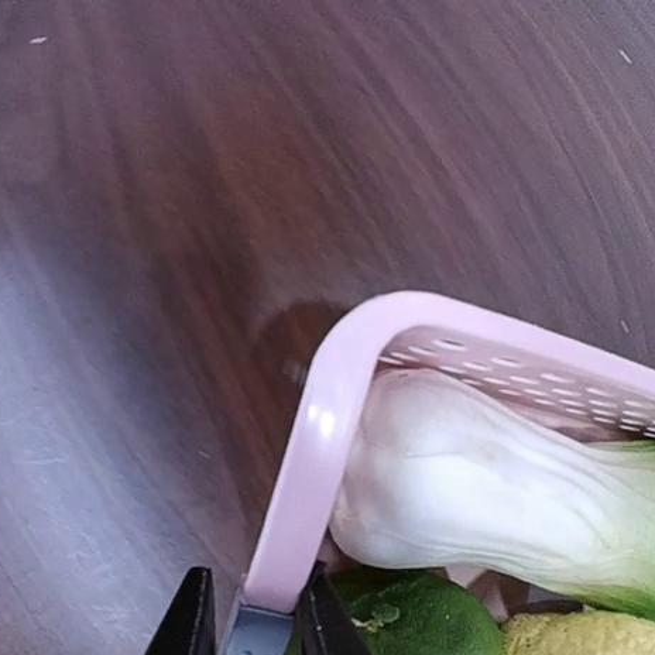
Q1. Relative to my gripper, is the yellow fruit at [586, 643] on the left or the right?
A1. The yellow fruit at [586, 643]? right.

